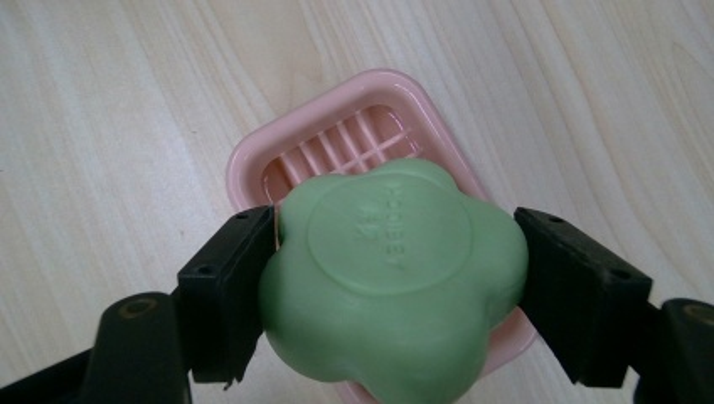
- farther object (the green flower-shaped soap at 391,281 | the pink soap dish at 337,147): The pink soap dish
- more distant of the spot at pixel 31,37 / the spot at pixel 559,260: The spot at pixel 31,37
- the spot at pixel 494,189 depth (from camera): 6.8 inches
- Euclidean distance the spot at pixel 559,260 to the green flower-shaped soap at 391,281: 1.4 inches
- depth at the spot at pixel 623,145: 6.8 inches
- the spot at pixel 667,223 z distance from camera: 6.8 inches
- the spot at pixel 127,186 depth (from camera): 6.6 inches
